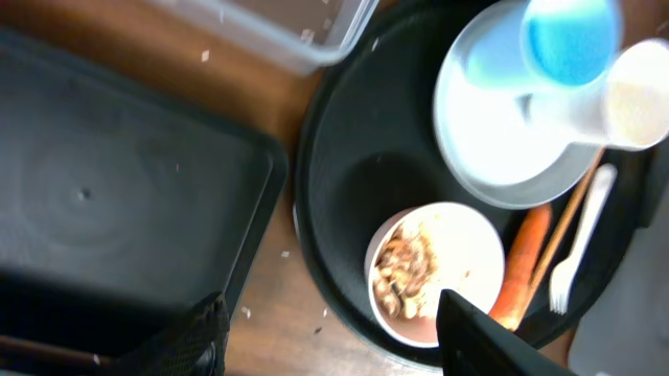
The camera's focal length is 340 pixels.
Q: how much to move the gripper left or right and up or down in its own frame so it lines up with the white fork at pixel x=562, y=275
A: Right 23.9cm; down 16.4cm.
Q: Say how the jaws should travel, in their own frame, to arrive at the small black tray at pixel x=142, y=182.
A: Left 14.8cm; down 3.8cm; forward 16.5cm.
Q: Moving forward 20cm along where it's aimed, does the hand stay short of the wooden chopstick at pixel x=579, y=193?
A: Yes.
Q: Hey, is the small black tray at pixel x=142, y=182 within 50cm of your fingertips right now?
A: Yes.
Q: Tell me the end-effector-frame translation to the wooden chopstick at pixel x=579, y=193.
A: Right 25.4cm; down 8.6cm; forward 24.1cm.
